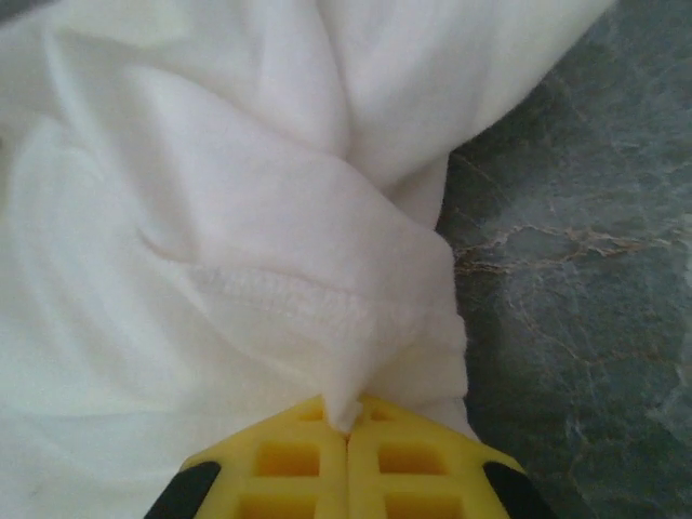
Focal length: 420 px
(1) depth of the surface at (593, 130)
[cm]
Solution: 10.1
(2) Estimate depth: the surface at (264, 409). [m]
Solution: 0.100
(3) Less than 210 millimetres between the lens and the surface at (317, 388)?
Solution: yes
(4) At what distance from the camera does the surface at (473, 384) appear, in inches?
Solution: 4.4
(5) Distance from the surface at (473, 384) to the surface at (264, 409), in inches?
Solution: 2.1
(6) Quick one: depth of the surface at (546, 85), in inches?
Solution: 4.2
